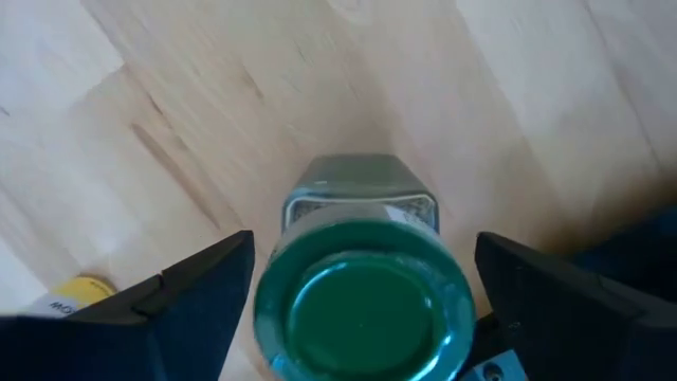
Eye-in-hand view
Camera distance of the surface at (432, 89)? 6.3 inches
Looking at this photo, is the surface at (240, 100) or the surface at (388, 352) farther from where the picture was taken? the surface at (240, 100)
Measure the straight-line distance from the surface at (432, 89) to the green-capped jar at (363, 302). 4.8 inches
